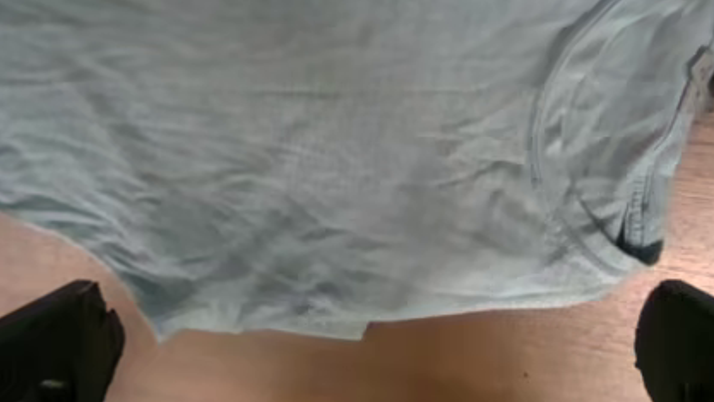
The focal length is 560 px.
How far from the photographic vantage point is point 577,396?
0.357 metres

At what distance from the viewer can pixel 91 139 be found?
36.2 centimetres

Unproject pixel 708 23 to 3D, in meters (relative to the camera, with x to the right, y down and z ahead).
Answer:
(0.162, -0.082, 0.245)

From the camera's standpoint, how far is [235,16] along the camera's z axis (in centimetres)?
30.2

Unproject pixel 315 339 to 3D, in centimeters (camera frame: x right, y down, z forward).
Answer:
(-2.8, 9.5, 39.1)

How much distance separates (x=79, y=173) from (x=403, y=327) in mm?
239

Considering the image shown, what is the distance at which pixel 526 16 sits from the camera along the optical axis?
264mm

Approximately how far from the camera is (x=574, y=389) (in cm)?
35.6

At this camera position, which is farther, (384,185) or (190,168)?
(190,168)

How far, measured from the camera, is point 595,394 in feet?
1.160

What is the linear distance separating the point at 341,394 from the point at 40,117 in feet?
0.915

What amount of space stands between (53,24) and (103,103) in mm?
54

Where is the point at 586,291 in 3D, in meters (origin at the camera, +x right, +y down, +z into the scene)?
(0.131, 0.051, 0.315)

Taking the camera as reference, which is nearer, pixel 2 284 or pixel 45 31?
pixel 45 31

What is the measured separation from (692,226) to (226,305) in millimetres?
295

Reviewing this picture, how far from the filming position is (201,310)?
401mm

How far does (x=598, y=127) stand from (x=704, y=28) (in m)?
0.065

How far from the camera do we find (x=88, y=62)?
1.110 ft

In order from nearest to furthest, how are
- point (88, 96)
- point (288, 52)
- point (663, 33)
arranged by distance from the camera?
point (663, 33) < point (288, 52) < point (88, 96)

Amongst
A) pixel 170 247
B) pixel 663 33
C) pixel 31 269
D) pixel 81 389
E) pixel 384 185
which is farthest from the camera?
pixel 31 269

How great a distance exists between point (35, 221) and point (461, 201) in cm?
30.2

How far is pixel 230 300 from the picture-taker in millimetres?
392

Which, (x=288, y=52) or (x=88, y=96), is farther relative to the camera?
(x=88, y=96)
